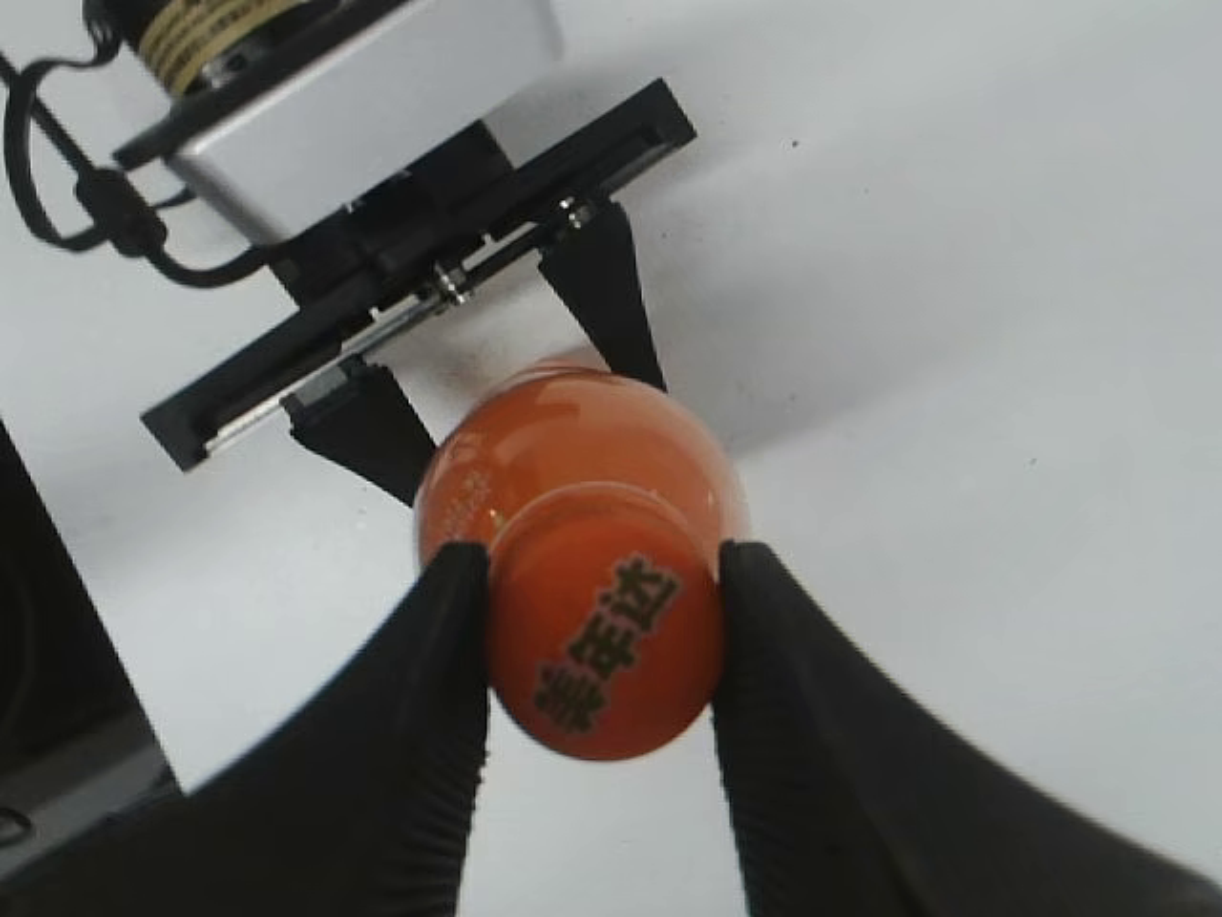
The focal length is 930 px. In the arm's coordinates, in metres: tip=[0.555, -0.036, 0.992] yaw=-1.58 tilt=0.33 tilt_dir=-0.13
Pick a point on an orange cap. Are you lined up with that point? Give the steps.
Orange cap: at (604, 644)
Where the gripper would land: (606, 620)
Gap right in the picture ≈ -0.001 m
Gap up in the picture ≈ 0.003 m
Picture right, in the arm's axes = (cos(yaw), sin(yaw)) = (cos(-1.58), sin(-1.58)) = (-0.009, -1.000)
Picture up, in the arm's axes = (-sin(yaw), cos(yaw)) = (1.000, -0.009)
Move = gap right × picture right + gap up × picture up = -0.001 × (-0.009, -1.000) + 0.003 × (1.000, -0.009) = (0.003, 0.001) m
Goal = tip + move = (0.555, -0.036) + (0.003, 0.001) = (0.558, -0.035) m
Distance to move = √(0.003² + 0.001²) = 0.003 m
Lined up (within 0.02 m)? 0.003 < 0.02, so yes
